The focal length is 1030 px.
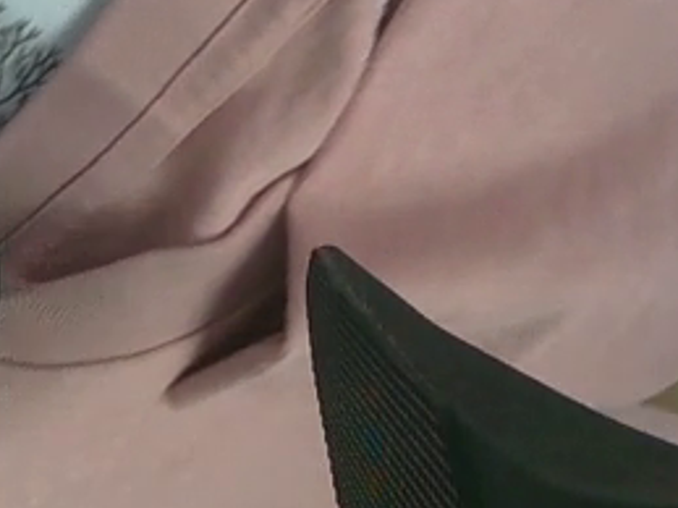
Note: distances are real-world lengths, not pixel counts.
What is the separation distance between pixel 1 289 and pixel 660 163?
14.5 centimetres

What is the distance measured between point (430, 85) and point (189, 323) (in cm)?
6.0

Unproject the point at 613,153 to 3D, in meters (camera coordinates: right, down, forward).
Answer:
(0.056, -0.022, 0.226)

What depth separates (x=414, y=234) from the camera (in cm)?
20.0

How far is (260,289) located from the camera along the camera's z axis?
19.0 cm

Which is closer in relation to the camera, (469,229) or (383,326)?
(383,326)

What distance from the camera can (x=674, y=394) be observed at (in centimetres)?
32.0

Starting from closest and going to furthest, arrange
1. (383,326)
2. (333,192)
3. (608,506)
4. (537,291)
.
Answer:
(608,506)
(383,326)
(333,192)
(537,291)

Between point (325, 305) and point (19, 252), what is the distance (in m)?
0.056

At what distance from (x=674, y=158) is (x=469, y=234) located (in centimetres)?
5.8

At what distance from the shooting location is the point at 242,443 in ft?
0.723

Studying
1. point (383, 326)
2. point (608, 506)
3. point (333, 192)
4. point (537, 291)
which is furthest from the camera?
point (537, 291)

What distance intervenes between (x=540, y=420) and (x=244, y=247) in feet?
0.319

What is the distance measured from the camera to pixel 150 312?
0.174 meters

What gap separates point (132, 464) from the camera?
0.200 metres

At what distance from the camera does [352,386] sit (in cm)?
11.7

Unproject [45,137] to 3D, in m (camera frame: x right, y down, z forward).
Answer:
(-0.044, -0.018, 0.152)

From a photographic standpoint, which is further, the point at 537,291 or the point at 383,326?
the point at 537,291

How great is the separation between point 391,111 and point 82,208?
58 millimetres

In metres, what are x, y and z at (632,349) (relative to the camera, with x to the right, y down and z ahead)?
(0.064, 0.020, 0.246)

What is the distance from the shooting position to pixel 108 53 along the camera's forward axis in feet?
0.492

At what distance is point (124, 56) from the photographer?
0.152 meters

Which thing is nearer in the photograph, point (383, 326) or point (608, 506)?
point (608, 506)
